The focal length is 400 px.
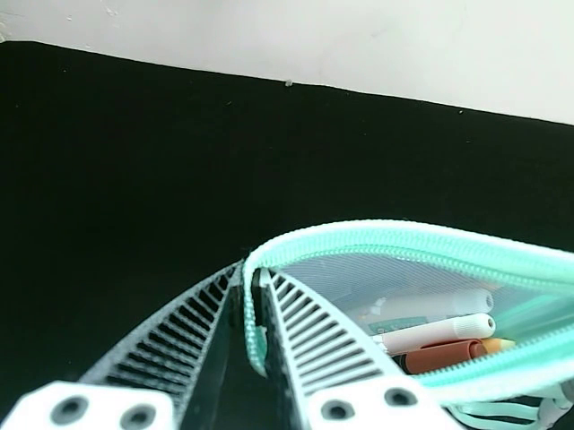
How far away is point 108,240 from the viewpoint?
0.323 meters

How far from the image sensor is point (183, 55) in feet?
1.221

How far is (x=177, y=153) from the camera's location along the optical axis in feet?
1.130

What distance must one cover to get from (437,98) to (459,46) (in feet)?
0.189

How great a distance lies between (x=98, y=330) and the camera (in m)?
0.303

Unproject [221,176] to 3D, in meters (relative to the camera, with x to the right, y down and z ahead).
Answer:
(-0.054, -0.033, 0.338)

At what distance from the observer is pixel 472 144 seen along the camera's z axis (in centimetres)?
34.7

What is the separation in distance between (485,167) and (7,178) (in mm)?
400

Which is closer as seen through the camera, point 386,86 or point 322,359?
point 322,359

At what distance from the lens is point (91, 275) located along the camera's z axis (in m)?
0.315

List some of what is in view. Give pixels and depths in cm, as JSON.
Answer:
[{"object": "white wall", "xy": [359, 36], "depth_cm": 37.3}]

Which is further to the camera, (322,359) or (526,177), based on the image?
(526,177)

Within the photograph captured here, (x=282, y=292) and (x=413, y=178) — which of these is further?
(x=413, y=178)

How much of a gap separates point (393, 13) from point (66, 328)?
38.3 centimetres

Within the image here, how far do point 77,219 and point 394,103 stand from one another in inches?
11.18

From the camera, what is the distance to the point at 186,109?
357 mm

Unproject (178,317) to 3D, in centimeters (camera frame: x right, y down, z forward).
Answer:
(-2.9, 2.8, 10.9)

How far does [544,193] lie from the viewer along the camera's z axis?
0.335 m
